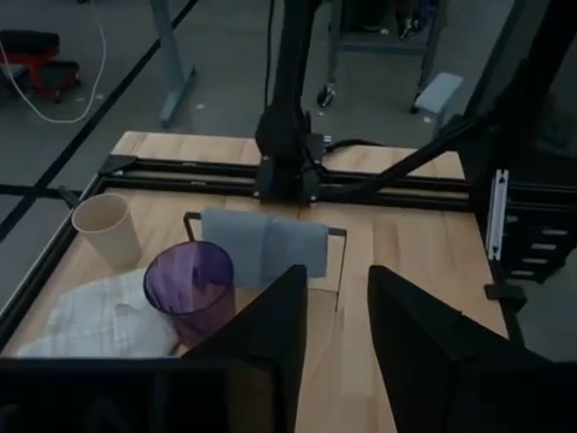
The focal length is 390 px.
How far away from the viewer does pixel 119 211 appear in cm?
64.1

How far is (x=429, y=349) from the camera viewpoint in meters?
0.064

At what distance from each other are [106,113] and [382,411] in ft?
9.073

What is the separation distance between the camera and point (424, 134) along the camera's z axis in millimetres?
2403

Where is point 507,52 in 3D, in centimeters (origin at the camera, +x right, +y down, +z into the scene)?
(79.8, -59.6, 136.8)

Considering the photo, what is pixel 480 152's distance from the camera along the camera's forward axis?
787 millimetres

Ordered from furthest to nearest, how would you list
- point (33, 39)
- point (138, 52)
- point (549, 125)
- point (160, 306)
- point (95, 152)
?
point (138, 52)
point (33, 39)
point (95, 152)
point (549, 125)
point (160, 306)

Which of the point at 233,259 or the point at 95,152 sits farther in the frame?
the point at 95,152

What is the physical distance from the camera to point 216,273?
449mm

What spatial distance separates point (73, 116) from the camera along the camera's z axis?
2696 millimetres

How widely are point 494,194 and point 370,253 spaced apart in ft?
0.782

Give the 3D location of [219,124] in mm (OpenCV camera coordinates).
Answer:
(-440, -590, 2529)

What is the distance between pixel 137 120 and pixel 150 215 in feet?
6.969

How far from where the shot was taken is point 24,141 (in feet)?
8.232

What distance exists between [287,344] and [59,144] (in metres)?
2.838

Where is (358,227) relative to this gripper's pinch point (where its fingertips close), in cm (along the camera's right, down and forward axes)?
(11.5, 0.1, 60.8)

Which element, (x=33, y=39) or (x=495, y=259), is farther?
(x=33, y=39)

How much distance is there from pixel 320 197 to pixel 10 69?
3.078m

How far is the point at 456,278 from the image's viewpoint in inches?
25.02

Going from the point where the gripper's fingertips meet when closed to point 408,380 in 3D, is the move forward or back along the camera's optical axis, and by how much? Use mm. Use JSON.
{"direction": "back", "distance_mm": 34}

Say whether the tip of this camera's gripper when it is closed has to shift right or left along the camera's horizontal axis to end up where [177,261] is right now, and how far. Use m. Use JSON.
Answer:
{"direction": "left", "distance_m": 0.138}

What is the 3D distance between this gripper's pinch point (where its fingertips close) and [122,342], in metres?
0.501

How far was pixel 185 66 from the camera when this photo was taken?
9.759 feet

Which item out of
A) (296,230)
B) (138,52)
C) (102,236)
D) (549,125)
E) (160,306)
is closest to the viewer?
(160,306)

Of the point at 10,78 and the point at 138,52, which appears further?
the point at 138,52

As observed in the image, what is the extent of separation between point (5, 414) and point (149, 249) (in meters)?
0.691

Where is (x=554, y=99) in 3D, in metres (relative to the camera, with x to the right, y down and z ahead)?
(0.935, -0.412, 1.311)
